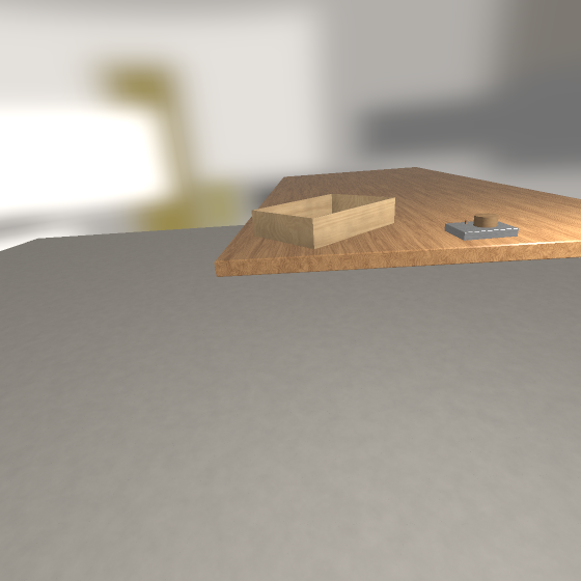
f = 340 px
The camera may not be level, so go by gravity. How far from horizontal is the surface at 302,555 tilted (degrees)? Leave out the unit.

0

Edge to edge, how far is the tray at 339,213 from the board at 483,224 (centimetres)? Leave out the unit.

12.2

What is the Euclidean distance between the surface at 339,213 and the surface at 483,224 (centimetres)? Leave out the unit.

25.7

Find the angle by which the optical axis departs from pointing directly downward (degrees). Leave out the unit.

67

